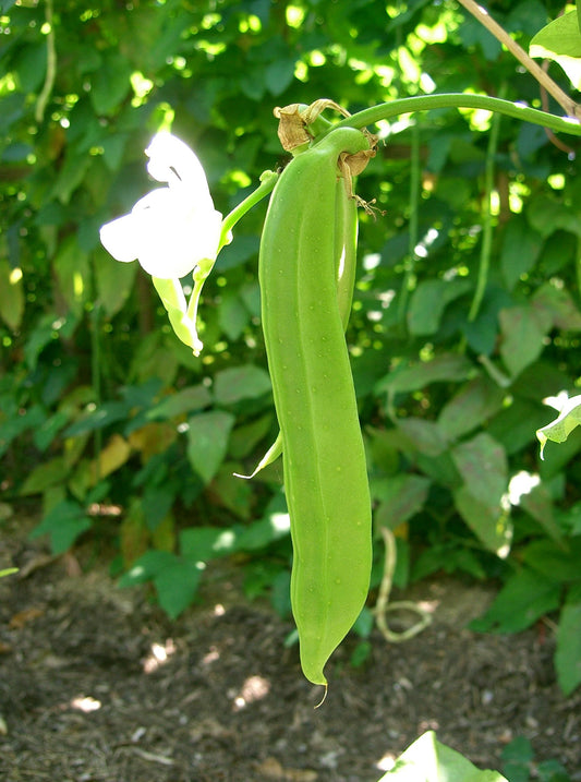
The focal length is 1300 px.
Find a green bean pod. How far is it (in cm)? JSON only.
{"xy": [316, 398], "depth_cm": 31.8}
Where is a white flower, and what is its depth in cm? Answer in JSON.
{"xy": [168, 216], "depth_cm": 30.4}
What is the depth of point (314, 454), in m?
0.32
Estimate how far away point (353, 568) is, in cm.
32.7
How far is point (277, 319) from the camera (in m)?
0.32
